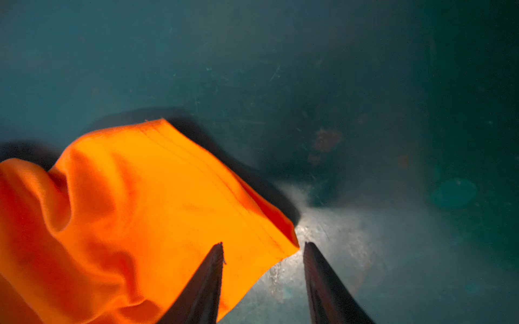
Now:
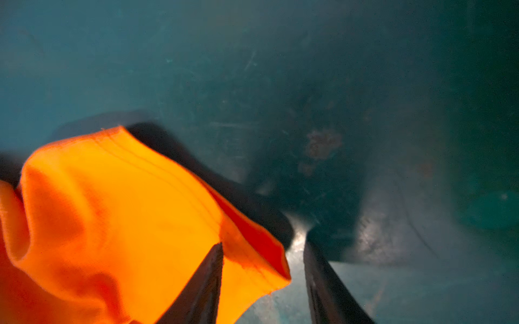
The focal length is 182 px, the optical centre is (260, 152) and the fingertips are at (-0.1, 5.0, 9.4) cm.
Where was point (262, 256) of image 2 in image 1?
[276, 229]
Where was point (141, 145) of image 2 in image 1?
[181, 135]
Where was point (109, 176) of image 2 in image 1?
[146, 161]
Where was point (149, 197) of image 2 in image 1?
[180, 180]
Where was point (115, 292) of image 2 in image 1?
[133, 271]
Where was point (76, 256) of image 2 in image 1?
[105, 233]
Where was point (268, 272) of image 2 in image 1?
[281, 241]
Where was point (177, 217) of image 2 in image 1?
[202, 198]
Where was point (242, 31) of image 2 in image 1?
[270, 51]
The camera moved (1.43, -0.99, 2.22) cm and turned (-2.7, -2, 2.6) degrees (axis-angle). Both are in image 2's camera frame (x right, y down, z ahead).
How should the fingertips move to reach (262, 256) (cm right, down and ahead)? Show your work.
Match in image 1: (276, 229)
Lens distortion: small
Without the rotation = (276, 229) rotated by (2.7, 2, -2.6) degrees = (285, 218)
Parallax in y = 218 − 256 = -38 px
Pixels from centre = 218 − 152 = 66 px
Depth = (focal length × move down − pixels from centre × move ahead) / parallax = (182 × (-0.99) − 66 × 2.22) / (-38) = (-180.18 − 146.52) / (-38) = -326.7 / (-38) = 8.6 cm
Right of the camera ≈ 0.1 cm
Down from the camera ≈ 4.6 cm
From the fingertips = (right, down, depth) − fingertips = (0.1, 4.6, 8.6) − (-0.1, 5.0, 9.4) = (0.2, -0.4, -0.8) cm
Is that point where the fingertips would close? yes
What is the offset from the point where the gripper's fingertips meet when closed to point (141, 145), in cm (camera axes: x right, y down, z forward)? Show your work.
Match in image 1: (181, 135)
Lens distortion: small
Without the rotation = (181, 135) rotated by (2.7, 2, -2.6) degrees = (187, 130)
Parallax in x = 187 − 141 = 46 px
Pixels from centre = 187 − 260 = -73 px
Depth = (focal length × move right − pixels from centre × move ahead) / parallax = (182 × 1.43 − (-73) × 2.22) / 46 = (260.26 − (-162.06)) / 46 = 422.32 / 46 = 9.2 cm
Right of the camera = (x − centre x) × depth / focal length = (141 − 260) × 9.2 / 182 = -6.0 cm
Down from the camera = (y − centre y) × depth / focal length = (145 − 152) × 9.2 / 182 = -0.4 cm
From the fingertips = (right, down, depth) − fingertips = (-6.0, -0.4, 9.2) − (-0.1, 5.0, 9.4) = (-5.9, -5.4, -0.2) cm
Is that point where the fingertips would close? no
